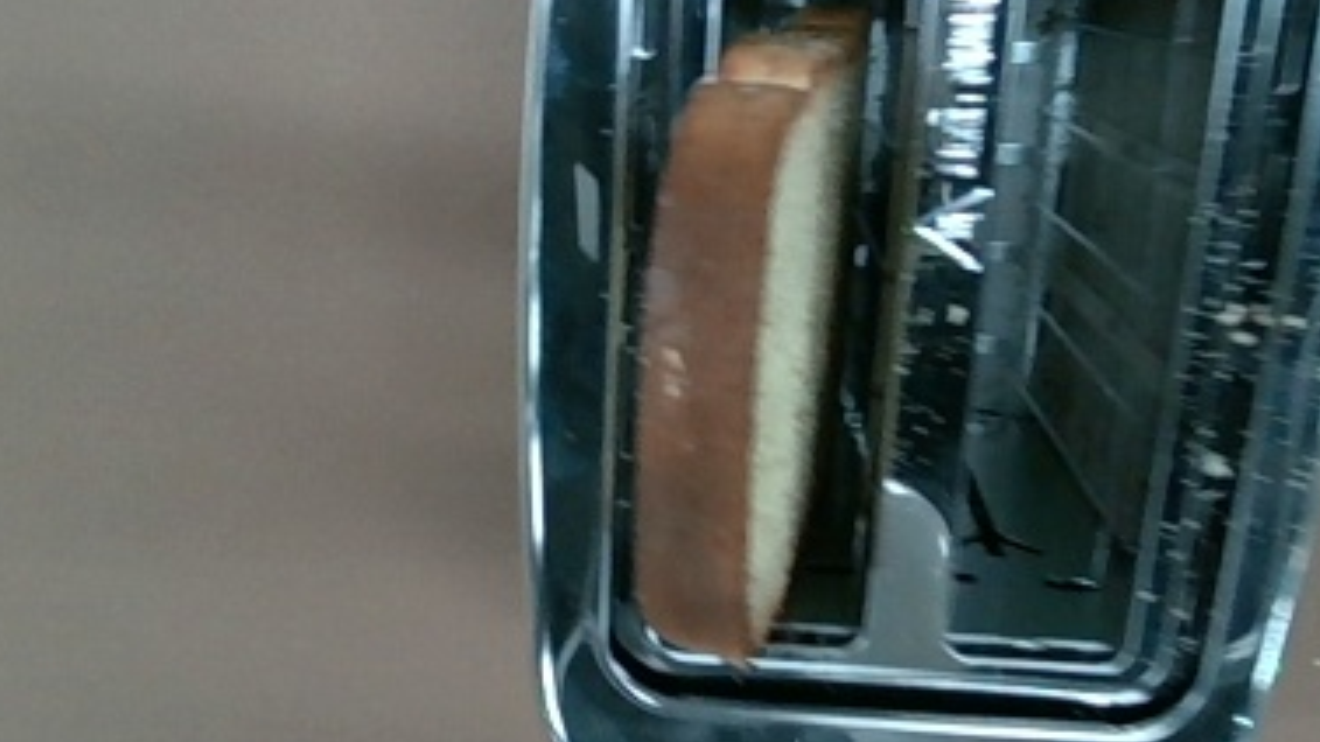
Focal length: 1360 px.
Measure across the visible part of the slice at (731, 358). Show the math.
True span ≈ 10.5 cm
Edges: (695, 648), (773, 37)
Span in the image = sqrt((773 - 695)^2 + (648 - 37)^2) = 616 px
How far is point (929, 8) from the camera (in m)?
0.232
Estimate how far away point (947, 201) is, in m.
0.241
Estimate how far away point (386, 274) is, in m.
0.441
